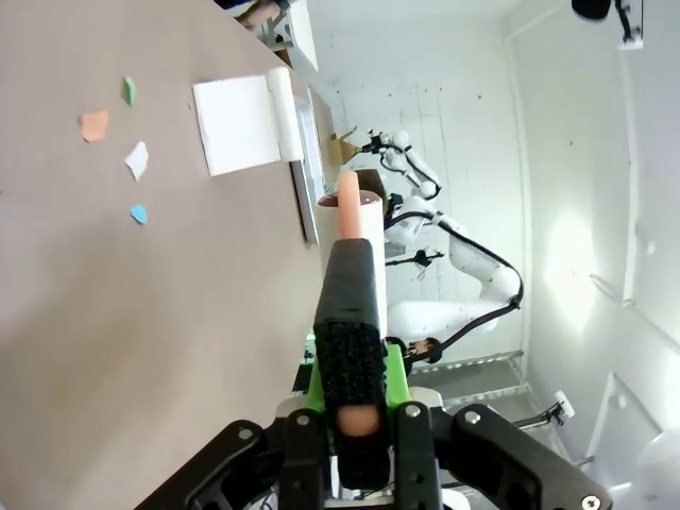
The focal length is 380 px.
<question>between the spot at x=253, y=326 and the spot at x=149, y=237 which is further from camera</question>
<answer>I think the spot at x=253, y=326.</answer>
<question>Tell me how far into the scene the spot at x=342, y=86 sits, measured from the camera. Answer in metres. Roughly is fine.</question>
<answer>Roughly 3.7m from the viewpoint.</answer>
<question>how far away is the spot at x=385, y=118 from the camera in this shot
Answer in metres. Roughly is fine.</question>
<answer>About 3.8m.</answer>
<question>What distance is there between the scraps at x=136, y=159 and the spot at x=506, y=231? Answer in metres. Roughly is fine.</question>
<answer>Around 4.1m, point to point.</answer>
